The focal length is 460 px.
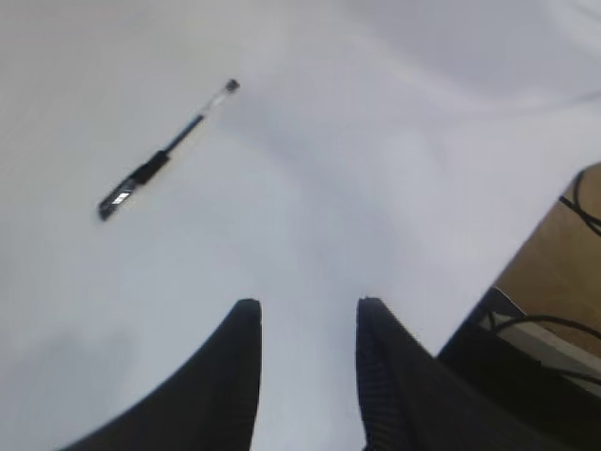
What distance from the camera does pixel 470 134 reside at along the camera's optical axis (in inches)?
14.87

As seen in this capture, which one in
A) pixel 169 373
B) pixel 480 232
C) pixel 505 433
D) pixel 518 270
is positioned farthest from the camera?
pixel 518 270

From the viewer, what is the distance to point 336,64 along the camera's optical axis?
38.3 cm

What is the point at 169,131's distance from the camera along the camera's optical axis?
363 mm

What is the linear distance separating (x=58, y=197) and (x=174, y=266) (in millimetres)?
101

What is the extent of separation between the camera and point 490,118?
382 millimetres

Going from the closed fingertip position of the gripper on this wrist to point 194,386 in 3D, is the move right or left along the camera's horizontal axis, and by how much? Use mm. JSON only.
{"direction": "left", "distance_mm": 20}

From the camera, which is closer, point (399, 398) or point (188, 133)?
point (399, 398)

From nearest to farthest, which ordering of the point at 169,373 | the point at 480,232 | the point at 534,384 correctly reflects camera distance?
the point at 169,373 < the point at 480,232 < the point at 534,384

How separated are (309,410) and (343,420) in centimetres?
2.5

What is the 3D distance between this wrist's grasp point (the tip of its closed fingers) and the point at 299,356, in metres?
0.225

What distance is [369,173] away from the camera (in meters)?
0.365

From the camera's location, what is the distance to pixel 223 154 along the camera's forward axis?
0.362 m

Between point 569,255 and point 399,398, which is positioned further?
point 569,255

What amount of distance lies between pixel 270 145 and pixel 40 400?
243mm

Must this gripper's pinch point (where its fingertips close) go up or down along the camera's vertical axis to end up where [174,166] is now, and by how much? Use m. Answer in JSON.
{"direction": "up", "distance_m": 0.065}

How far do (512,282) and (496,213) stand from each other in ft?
2.745

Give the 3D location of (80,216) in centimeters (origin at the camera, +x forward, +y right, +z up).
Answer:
(34.5, -16.4, -0.5)

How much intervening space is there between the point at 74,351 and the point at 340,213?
214mm

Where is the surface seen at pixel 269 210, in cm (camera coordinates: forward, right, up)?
(35.4, -2.4, 0.0)

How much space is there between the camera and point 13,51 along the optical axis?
0.368 meters

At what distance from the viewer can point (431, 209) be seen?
0.362 m

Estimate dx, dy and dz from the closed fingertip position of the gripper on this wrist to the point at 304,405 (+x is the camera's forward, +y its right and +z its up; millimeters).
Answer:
(206, 0, -105)

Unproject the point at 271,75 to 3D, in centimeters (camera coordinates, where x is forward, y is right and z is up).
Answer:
(37.7, -2.4, 11.0)

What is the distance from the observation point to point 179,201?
1.154 feet

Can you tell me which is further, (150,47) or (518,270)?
(518,270)

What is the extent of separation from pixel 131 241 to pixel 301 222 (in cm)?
12.7
